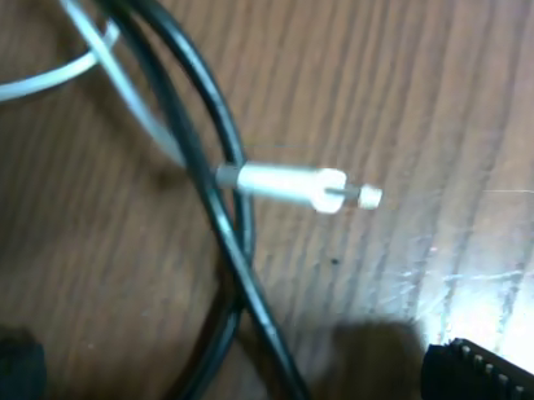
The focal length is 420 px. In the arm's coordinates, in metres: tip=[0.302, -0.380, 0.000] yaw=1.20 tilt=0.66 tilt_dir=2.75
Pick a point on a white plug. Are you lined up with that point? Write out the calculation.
White plug: at (294, 187)
Where the gripper would land if lowered vertically: (232, 361)
Offset right in the image ≈ 0.012 m
Offset up in the image ≈ 0.037 m
Image right, in the arm's axes = (cos(yaw), sin(yaw)) = (cos(1.20), sin(1.20)) = (0.362, 0.932)
Image up, in the arm's axes = (-sin(yaw), cos(yaw)) = (-0.932, 0.362)
Move = offset right × image right + offset up × image up = 0.012 × (0.362, 0.932) + 0.037 × (-0.932, 0.362) = (-0.030, 0.025) m
New position = tip + move = (0.302, -0.380) + (-0.030, 0.025) = (0.272, -0.355) m
Distance to move = √((-0.030)² + 0.025²) = 0.039 m
Lined up (within 0.02 m)? 0.039 ≥ 0.02, so no
